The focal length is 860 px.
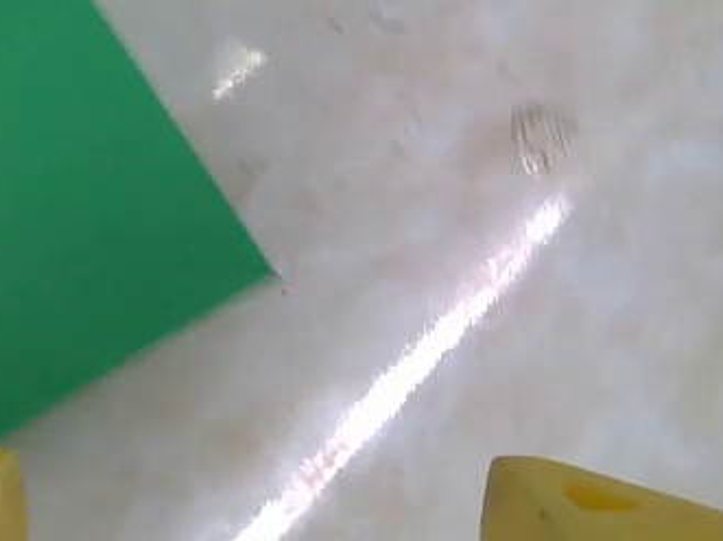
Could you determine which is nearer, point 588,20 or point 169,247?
point 169,247

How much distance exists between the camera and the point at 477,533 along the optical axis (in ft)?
0.59

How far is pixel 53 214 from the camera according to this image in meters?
0.12

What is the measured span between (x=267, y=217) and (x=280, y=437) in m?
0.04

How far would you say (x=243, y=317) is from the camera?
161 mm

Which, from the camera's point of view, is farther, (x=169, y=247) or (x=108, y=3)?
(x=108, y=3)

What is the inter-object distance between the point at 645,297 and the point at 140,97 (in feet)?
0.39

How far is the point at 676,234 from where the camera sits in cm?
19.3

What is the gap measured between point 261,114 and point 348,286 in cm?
3.7

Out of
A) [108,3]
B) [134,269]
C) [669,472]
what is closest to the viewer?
[134,269]

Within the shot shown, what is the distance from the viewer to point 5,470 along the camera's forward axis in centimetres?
8.5

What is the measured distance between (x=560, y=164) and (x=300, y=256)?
0.193 feet

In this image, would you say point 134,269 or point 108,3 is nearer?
point 134,269

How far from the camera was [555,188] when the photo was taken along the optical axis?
0.18 m

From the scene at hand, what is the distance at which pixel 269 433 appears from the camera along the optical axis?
164mm

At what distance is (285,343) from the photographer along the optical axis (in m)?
0.16

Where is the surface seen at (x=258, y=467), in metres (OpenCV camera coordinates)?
(-0.019, 0.037, 0.163)

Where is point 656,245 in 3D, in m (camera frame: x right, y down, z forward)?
(0.062, -0.006, 0.191)

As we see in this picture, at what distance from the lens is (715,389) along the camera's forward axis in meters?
0.20

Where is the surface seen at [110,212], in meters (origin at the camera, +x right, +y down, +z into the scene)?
(-0.036, -0.008, 0.119)

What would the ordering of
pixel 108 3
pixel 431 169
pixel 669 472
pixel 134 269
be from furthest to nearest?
pixel 669 472, pixel 431 169, pixel 108 3, pixel 134 269

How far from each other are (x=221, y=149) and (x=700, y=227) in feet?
0.35

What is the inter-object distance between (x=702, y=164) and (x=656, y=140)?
0.01 metres
